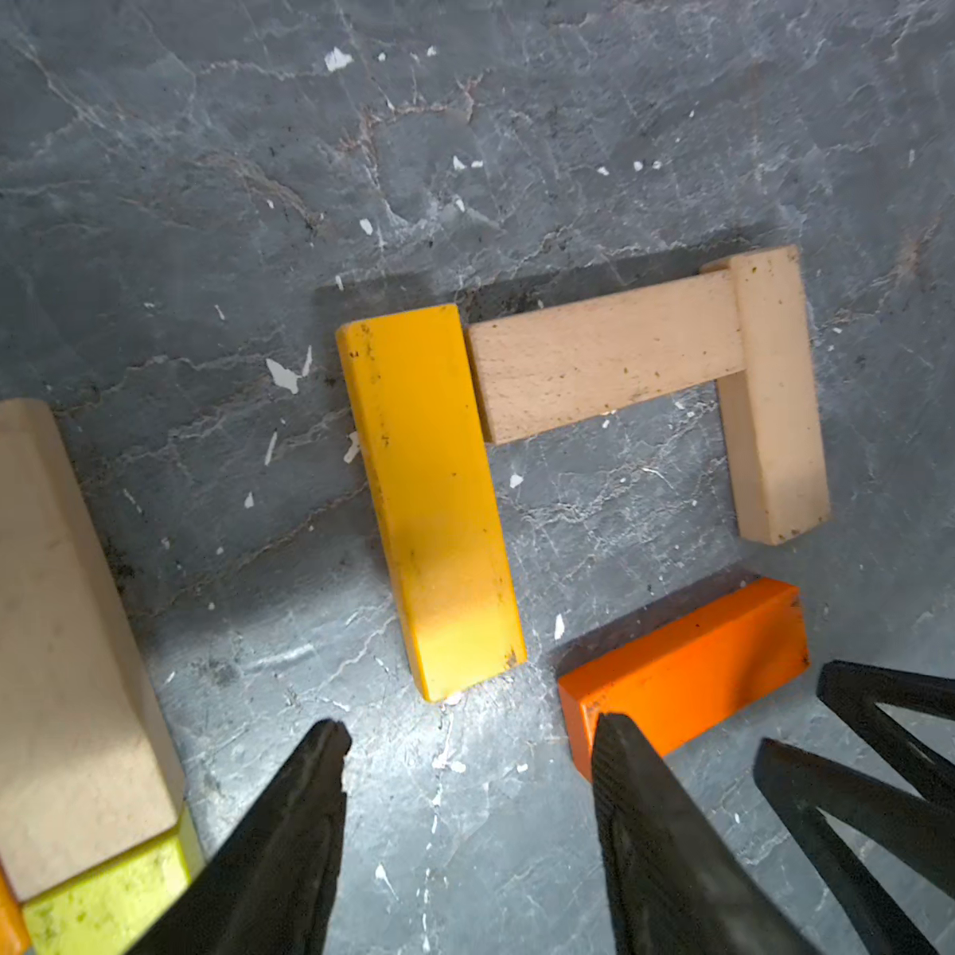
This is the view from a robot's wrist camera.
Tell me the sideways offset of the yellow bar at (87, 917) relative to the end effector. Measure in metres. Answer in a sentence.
The left-right offset of the yellow bar at (87, 917) with respect to the end effector is 0.078 m to the left.
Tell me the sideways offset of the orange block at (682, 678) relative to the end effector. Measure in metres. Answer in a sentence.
The left-right offset of the orange block at (682, 678) with respect to the end effector is 0.064 m to the right.
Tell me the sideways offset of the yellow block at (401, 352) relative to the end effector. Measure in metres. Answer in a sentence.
The left-right offset of the yellow block at (401, 352) with respect to the end effector is 0.016 m to the left.
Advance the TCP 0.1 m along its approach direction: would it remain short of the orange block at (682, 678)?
No.
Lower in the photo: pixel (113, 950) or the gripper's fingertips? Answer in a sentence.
In the photo, pixel (113, 950) appears lower than the gripper's fingertips.
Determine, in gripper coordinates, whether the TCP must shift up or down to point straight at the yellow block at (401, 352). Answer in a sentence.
In the gripper frame, the vertical direction toward the yellow block at (401, 352) is up.
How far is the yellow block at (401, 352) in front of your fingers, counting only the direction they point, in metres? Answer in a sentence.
The along-axis distance from the fingertips to the yellow block at (401, 352) works out to 0.062 m.
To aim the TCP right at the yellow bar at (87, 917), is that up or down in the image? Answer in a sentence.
Pointing the TCP at the yellow bar at (87, 917) means moving it in the image down.
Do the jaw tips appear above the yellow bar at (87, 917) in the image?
Yes.
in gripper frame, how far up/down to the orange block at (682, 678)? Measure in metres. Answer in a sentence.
In the end effector's frame, the vertical correction needed to align with the orange block at (682, 678) is 0.041 m down.
